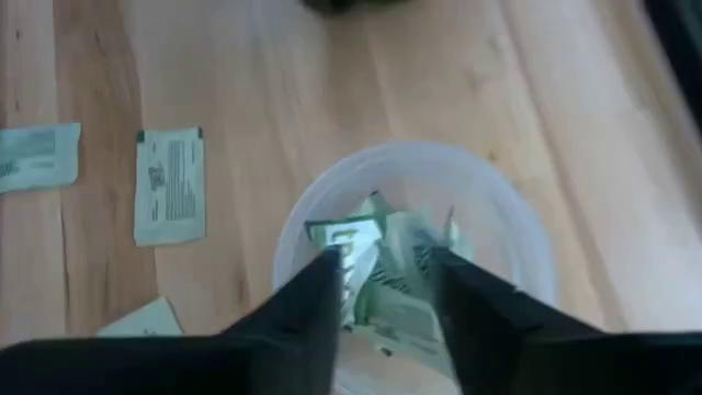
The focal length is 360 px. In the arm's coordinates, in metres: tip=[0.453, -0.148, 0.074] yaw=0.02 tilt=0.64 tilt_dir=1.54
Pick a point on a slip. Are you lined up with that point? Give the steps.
Slip: pixel (350, 235)
Spot straight below the gripper: (378, 268)
Offset right in the picture ~ -0.011 m
Offset up in the picture ~ 0.012 m
Picture right, in the arm's axes = (cos(yaw), sin(yaw)) = (cos(0.02), sin(0.02)) = (1.000, 0.020)
Picture up, in the arm's axes = (-sin(yaw), cos(yaw)) = (-0.020, 1.000)
Move = offset right * picture right + offset up * picture up = -0.011 * (1.000, 0.020) + 0.012 * (-0.020, 1.000) = (-0.011, 0.012) m
Target = tip + move = (0.453, -0.148) + (-0.011, 0.012) = (0.442, -0.136) m
Distance to move = sqrt((-0.011)**2 + 0.012**2) = 0.016 m
Lined up (within 0.02 m)? 0.016 < 0.02, so yes
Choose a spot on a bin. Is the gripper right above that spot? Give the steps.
Bin: pixel (516, 237)
Spot straight below the gripper: (378, 268)
Offset right in the picture ~ 0.080 m
Offset up in the picture ~ 0.021 m
Picture right, in the arm's axes = (cos(yaw), sin(yaw)) = (cos(0.02), sin(0.02)) = (1.000, 0.020)
Picture up, in the arm's axes = (-sin(yaw), cos(yaw)) = (-0.020, 1.000)
Move = offset right * picture right + offset up * picture up = 0.080 * (1.000, 0.020) + 0.021 * (-0.020, 1.000) = (0.080, 0.023) m
Target = tip + move = (0.453, -0.148) + (0.080, 0.023) = (0.533, -0.125) m
Distance to move = sqrt(0.080**2 + 0.023**2) = 0.083 m
Lined up (within 0.02 m)? 0.083 >= 0.02, so no
